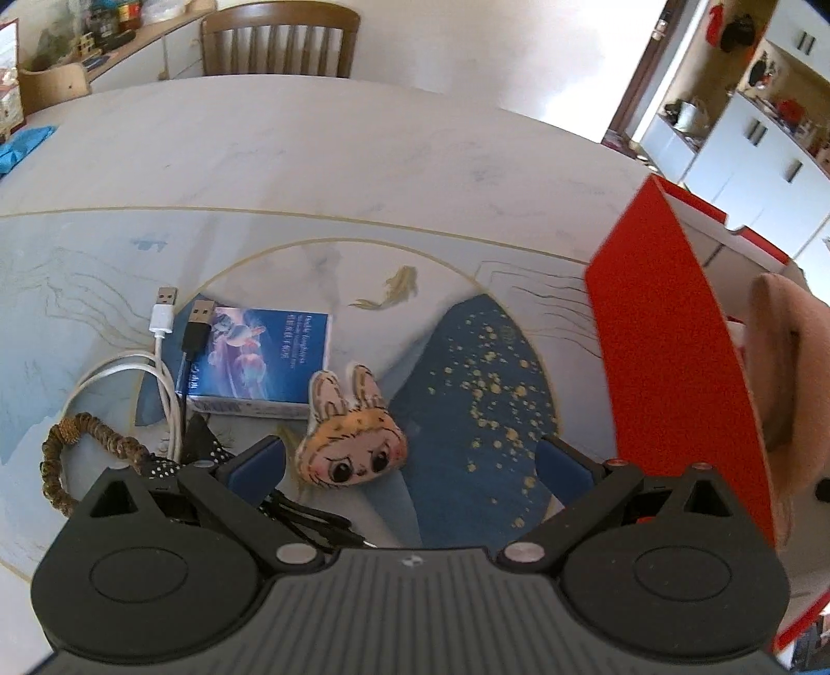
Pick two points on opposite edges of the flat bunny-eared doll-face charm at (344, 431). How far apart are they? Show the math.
Actual size ≈ 5.1 cm
Opposite edges: (329, 371), (358, 483)
Size in the image = √((358 - 329)² + (483 - 371)²) = 116 px
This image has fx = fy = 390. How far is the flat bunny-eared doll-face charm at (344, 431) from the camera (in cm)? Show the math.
Depth = focal length × actual size / size in the image = 390 × 5.1 / 116 = 17.1 cm
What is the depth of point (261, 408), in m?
0.173
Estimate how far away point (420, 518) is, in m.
0.177
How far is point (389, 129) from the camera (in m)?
0.361
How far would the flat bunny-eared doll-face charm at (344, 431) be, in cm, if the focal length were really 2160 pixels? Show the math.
Depth = focal length × actual size / size in the image = 2160 × 5.1 / 116 = 95.0 cm
